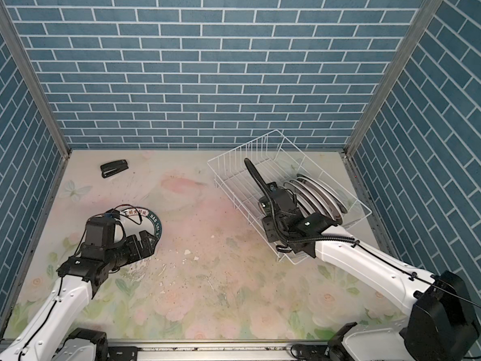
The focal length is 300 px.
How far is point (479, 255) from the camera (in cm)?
69.9
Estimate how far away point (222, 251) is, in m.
0.95
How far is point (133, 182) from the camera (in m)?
1.13
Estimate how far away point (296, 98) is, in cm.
108.0
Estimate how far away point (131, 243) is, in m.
0.75
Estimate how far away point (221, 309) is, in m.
0.84
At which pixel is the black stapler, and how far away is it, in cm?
(109, 169), 113.5 cm
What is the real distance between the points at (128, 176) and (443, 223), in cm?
99.0
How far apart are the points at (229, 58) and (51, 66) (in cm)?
58.5
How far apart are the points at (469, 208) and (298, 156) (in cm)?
49.4
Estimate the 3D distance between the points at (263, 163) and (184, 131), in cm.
34.1
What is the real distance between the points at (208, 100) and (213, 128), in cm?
13.5
